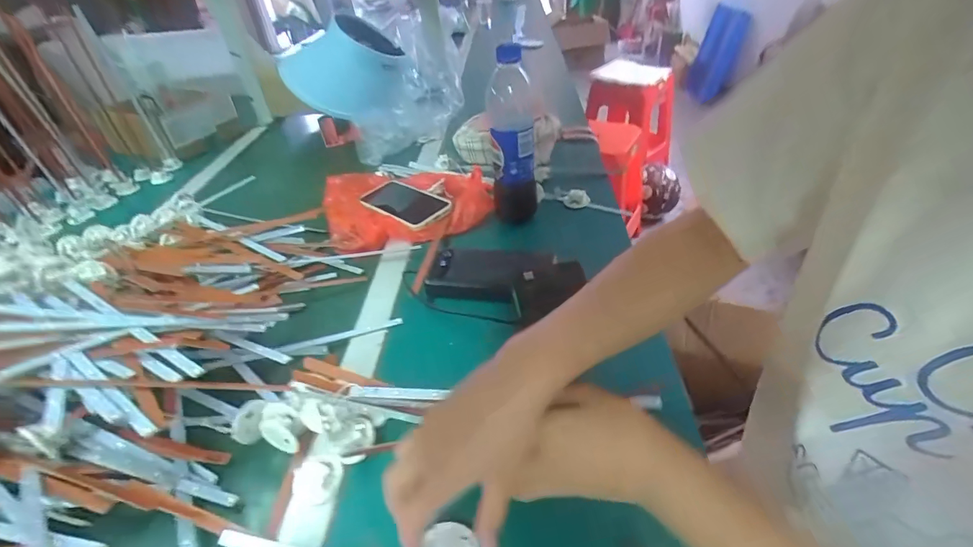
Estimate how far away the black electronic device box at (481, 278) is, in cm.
54.9
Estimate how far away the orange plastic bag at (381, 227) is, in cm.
71.3
